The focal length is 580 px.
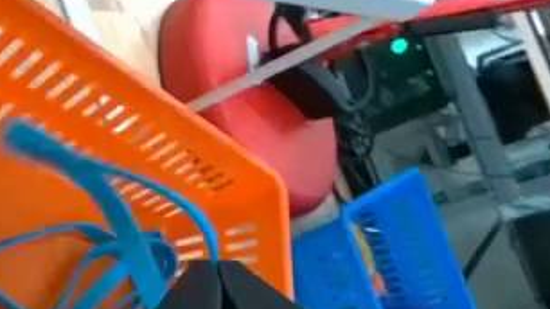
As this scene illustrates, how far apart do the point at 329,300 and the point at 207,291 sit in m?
0.23

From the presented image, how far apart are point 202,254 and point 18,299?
0.09 m

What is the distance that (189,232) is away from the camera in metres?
0.25

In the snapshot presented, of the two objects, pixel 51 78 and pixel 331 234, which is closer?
pixel 51 78

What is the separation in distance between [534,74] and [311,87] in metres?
2.81

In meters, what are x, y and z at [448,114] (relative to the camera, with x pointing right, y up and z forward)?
(0.872, 0.204, 3.262)

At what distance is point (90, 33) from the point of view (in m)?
0.26

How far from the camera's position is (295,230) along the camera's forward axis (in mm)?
346

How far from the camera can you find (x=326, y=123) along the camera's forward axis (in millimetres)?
397

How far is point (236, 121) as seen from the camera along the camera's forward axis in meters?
0.30

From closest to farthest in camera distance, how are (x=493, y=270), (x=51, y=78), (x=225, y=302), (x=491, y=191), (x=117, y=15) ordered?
(x=225, y=302), (x=51, y=78), (x=117, y=15), (x=491, y=191), (x=493, y=270)

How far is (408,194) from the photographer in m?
0.42

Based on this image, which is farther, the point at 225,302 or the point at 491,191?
the point at 491,191

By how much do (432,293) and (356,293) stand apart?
146 millimetres

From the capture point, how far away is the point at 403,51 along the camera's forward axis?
9.616 ft

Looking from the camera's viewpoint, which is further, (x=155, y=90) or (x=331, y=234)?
(x=331, y=234)

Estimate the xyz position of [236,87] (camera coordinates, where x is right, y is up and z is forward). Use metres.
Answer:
(-0.016, 0.026, 0.228)

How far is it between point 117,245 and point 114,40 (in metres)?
0.11

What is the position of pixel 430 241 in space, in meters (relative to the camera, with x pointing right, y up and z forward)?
(0.103, -0.060, 0.422)

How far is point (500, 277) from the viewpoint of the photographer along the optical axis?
14.028 ft

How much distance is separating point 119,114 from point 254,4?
0.19 metres

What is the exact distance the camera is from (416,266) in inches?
16.73

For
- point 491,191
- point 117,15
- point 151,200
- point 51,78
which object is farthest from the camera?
point 491,191
